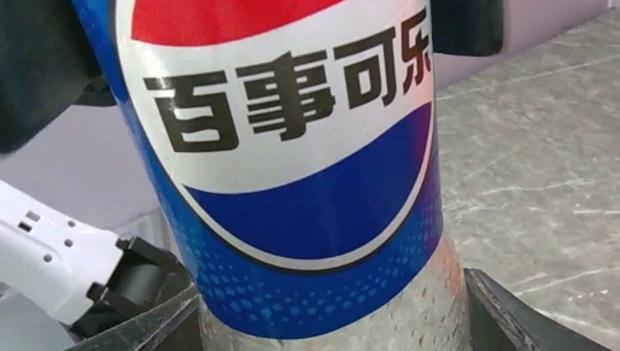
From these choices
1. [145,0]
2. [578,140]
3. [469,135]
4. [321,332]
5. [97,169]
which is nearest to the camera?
[145,0]

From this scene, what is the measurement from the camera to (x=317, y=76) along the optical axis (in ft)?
0.24

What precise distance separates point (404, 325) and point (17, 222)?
0.37 m

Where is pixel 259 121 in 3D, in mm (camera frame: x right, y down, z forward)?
(-7, -7, 74)

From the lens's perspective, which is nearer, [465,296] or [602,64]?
[465,296]

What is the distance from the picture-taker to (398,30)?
0.07 m

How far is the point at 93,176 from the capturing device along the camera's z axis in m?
0.70

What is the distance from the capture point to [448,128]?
676 millimetres

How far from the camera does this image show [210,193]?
0.264 feet

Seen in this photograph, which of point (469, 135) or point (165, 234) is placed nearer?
point (469, 135)

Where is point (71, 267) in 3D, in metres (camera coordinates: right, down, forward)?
(-0.171, 0.067, 0.397)

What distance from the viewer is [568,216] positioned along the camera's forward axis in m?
0.50

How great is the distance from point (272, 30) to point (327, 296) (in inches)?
1.75

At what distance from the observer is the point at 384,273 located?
90 millimetres

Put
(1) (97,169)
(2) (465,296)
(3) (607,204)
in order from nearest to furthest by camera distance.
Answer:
(2) (465,296)
(3) (607,204)
(1) (97,169)

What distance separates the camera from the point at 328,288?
0.09 metres

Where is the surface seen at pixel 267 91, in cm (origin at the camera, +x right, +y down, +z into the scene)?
(-0.5, -1.1, 7.2)

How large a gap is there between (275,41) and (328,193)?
2.3 centimetres

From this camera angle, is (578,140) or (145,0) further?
(578,140)

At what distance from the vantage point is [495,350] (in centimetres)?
10.0

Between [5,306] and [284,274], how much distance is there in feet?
2.39

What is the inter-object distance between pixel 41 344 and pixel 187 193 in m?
0.63

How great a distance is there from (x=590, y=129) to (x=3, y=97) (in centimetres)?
63.1
